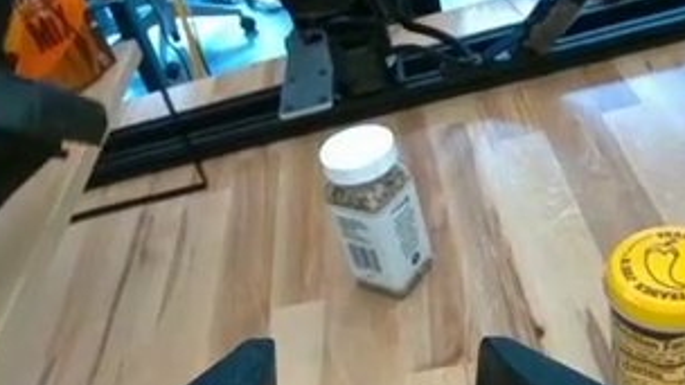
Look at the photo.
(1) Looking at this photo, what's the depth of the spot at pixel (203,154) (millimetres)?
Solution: 700 mm.
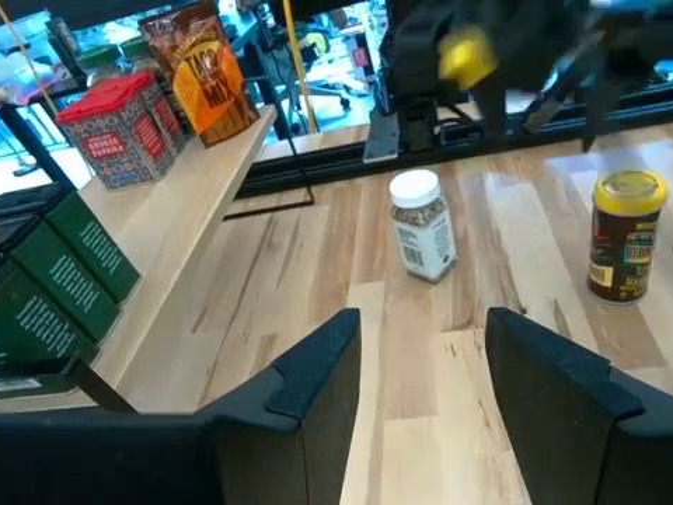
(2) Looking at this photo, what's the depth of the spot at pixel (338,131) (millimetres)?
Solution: 786 mm.
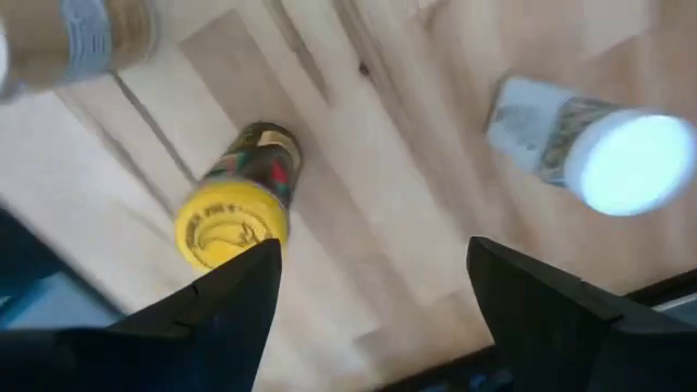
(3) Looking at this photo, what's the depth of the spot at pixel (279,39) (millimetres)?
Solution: 215 mm.
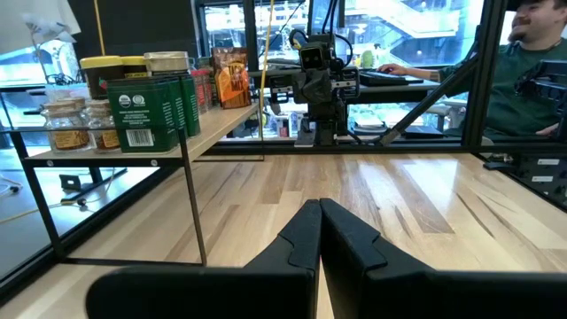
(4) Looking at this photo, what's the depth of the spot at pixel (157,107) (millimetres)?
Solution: 303 mm.
